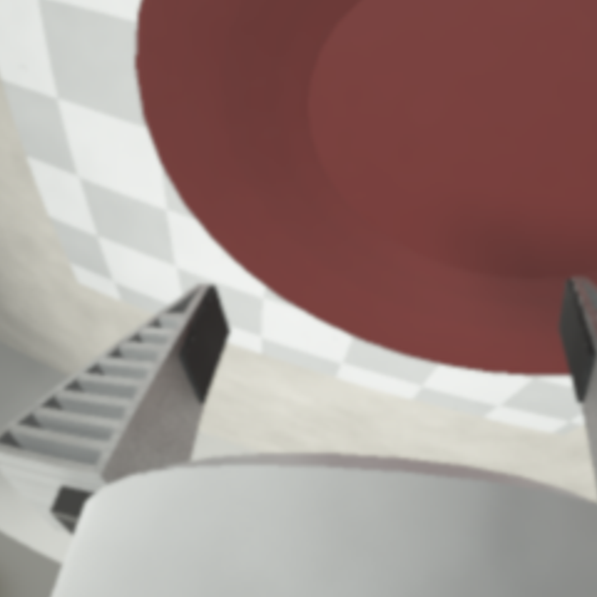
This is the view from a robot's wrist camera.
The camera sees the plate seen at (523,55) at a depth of 12.0 cm.
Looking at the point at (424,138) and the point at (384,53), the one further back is the point at (424,138).
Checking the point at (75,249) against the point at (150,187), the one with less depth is the point at (150,187).
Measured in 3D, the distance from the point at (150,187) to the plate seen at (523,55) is 16.5 cm.
